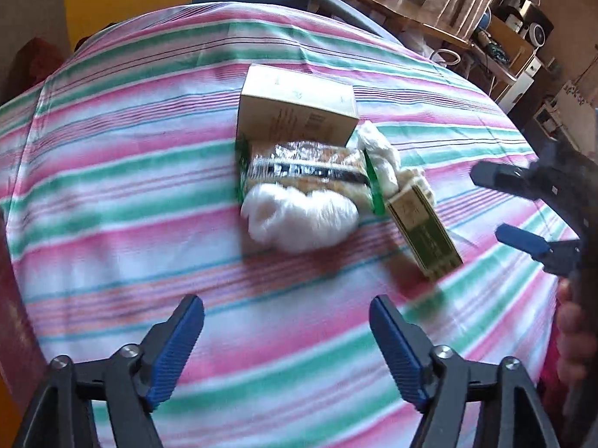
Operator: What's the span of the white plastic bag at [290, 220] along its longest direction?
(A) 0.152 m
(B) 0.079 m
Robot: B
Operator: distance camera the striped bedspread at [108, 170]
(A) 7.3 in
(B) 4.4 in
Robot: A
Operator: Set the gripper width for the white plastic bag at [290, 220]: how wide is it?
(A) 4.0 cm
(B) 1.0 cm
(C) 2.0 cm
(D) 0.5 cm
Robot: A
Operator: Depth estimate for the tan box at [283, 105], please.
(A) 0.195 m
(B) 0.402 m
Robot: A
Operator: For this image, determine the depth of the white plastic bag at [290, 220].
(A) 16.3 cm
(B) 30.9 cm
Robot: A
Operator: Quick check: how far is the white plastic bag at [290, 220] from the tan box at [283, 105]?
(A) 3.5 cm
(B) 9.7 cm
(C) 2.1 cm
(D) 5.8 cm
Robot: B
